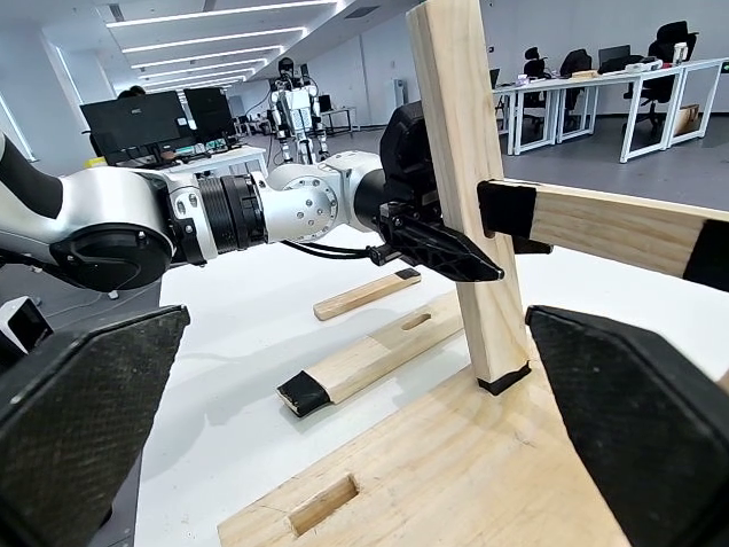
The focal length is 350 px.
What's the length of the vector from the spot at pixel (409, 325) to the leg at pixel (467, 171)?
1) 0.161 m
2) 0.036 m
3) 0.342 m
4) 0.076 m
1
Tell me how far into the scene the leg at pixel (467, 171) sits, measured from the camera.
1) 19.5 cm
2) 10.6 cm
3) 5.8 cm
1
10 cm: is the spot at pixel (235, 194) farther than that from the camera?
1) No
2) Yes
2
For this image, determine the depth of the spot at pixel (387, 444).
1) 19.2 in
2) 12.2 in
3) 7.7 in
3
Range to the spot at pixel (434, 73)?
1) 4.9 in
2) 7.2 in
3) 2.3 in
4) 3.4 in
2
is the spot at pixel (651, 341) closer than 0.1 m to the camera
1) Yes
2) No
1
